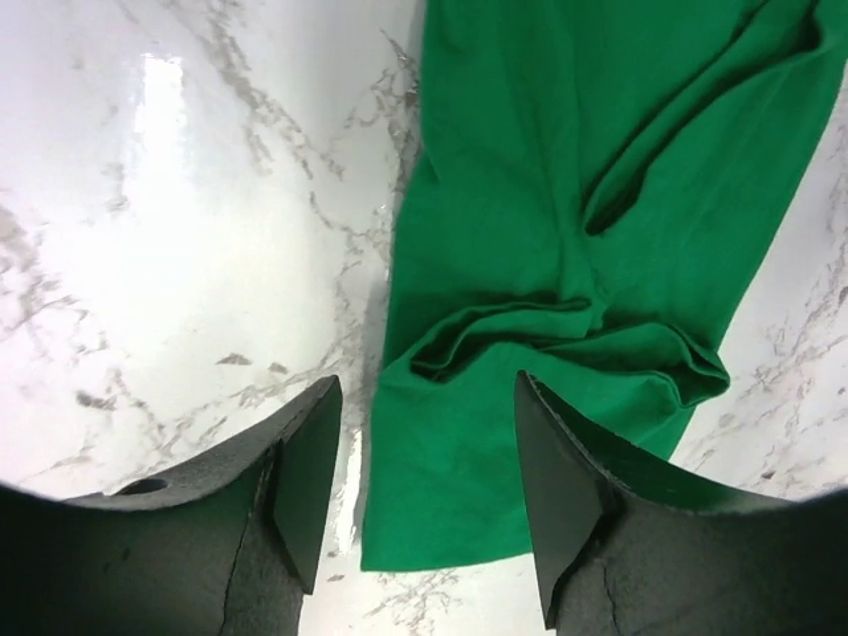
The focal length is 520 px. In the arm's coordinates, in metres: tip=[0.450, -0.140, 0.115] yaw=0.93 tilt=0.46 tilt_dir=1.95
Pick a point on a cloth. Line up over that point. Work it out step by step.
Cloth: pixel (619, 146)
Where the gripper would land: (373, 264)
Error right in the picture ~ 0.107 m
Error up in the picture ~ 0.047 m
Picture right, in the arm's axes = (cos(yaw), sin(yaw)) = (cos(0.93), sin(0.93)) = (0.598, 0.802)
Picture up, in the arm's axes = (-sin(yaw), cos(yaw)) = (-0.802, 0.598)
Move = error right * picture right + error up * picture up = 0.107 * (0.598, 0.802) + 0.047 * (-0.802, 0.598) = (0.026, 0.114) m
Goal = tip + move = (0.450, -0.140) + (0.026, 0.114) = (0.476, -0.026) m
Length of the move = sqrt(0.026**2 + 0.114**2) = 0.117 m
Lined up before the move (within 0.02 m)? 0.117 >= 0.02, so no
